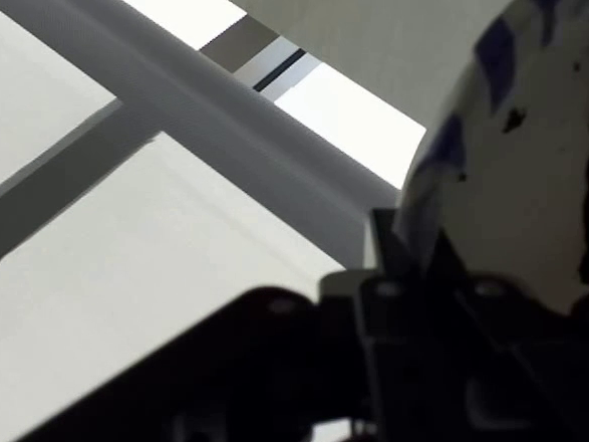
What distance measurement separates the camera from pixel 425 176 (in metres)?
0.140

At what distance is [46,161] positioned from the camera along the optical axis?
59.4 centimetres

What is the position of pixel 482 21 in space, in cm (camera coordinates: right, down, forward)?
(10.9, -11.6, 42.8)

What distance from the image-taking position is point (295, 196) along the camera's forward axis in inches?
24.25

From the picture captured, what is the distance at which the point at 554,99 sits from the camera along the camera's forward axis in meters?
0.169

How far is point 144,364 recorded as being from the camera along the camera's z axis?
0.106 m

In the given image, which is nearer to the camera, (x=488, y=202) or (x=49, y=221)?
(x=488, y=202)

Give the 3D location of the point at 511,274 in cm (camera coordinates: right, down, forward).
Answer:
(5.3, 1.3, 18.5)

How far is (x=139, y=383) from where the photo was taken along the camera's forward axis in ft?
0.333

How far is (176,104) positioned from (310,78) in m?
0.161

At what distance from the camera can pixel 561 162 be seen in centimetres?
18.0

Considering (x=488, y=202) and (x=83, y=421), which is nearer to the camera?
(x=83, y=421)

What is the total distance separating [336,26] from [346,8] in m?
0.018

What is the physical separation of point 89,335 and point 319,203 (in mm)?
210

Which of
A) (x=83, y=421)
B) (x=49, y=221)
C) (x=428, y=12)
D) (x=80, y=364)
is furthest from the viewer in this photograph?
(x=49, y=221)

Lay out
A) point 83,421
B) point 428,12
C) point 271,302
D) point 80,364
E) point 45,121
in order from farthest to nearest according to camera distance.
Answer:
point 45,121 → point 80,364 → point 428,12 → point 271,302 → point 83,421

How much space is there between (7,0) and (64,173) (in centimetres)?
22.0

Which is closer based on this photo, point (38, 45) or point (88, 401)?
point (88, 401)

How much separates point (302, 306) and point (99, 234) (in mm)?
476

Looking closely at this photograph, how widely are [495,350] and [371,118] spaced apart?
58.9cm

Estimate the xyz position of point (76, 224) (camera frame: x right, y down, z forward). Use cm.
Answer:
(-17.1, 0.3, 57.3)

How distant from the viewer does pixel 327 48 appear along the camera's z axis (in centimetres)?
52.4

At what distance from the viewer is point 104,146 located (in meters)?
0.612
